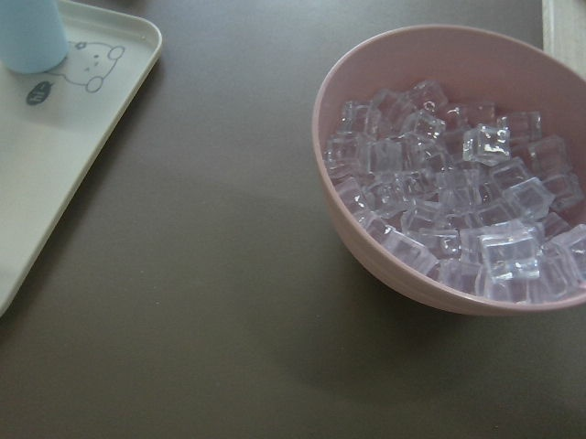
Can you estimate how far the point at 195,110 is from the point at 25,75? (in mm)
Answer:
Close to 150 mm.
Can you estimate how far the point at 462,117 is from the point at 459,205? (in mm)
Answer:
Close to 77 mm.
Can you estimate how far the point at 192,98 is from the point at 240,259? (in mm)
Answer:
Close to 162 mm.
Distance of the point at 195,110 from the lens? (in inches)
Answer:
Its depth is about 14.2 in.
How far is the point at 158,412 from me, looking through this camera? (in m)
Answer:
The depth is 0.234 m.
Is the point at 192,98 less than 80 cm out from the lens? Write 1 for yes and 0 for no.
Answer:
1
